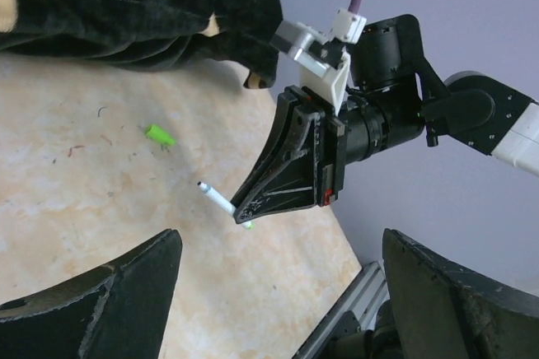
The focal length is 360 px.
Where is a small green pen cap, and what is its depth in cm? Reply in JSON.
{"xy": [157, 133], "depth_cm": 43.0}
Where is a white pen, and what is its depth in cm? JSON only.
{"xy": [214, 196], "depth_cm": 31.4}
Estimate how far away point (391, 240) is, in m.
0.14
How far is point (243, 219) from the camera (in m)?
0.34
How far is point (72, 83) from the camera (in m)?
0.38
